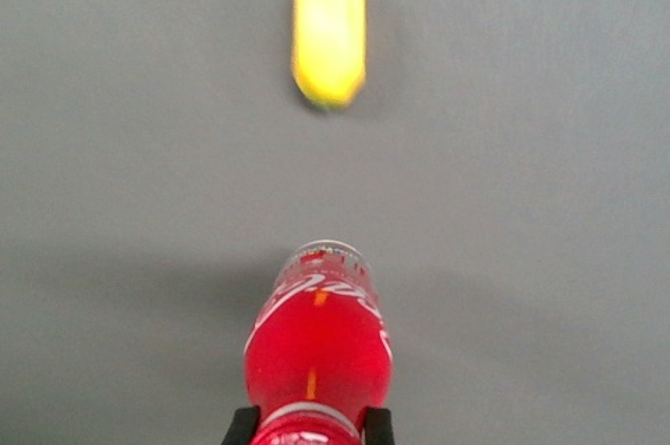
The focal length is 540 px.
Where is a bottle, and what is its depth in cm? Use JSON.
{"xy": [319, 352], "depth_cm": 15.6}
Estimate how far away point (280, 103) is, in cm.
35.3
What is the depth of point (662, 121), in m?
0.35
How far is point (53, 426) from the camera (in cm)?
42.4
